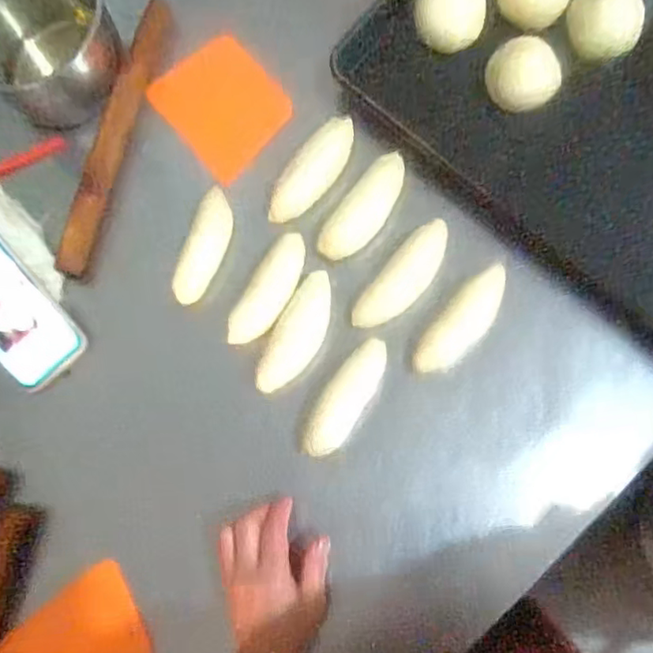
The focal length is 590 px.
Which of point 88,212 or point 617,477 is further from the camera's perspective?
point 88,212

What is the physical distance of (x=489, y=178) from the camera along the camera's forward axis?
1.765ft

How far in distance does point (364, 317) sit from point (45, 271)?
11.54 inches

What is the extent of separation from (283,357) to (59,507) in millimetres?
240

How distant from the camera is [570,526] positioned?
432mm

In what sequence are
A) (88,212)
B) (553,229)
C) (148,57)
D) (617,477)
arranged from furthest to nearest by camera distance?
1. (148,57)
2. (88,212)
3. (553,229)
4. (617,477)

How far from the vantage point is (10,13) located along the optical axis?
0.618 m

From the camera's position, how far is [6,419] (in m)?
0.524

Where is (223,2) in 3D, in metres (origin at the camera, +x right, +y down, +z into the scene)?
(-0.214, -0.643, 1.405)

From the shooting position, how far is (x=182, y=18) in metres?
1.395

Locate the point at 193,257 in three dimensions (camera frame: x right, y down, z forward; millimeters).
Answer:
(-117, -53, 546)

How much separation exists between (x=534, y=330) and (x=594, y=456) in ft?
0.373

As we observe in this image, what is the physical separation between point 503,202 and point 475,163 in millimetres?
46

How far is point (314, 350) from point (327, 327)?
0.023 meters

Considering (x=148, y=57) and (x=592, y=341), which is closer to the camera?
(x=592, y=341)

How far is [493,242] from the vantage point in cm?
51.9

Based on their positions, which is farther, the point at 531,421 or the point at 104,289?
the point at 104,289

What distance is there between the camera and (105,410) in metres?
0.529

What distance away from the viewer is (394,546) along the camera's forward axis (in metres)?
0.459

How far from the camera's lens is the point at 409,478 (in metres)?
0.476

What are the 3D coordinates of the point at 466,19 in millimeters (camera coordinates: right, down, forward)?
(124, -257, 590)

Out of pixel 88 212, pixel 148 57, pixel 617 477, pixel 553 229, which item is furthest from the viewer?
pixel 148 57

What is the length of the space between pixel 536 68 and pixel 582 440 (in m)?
0.315
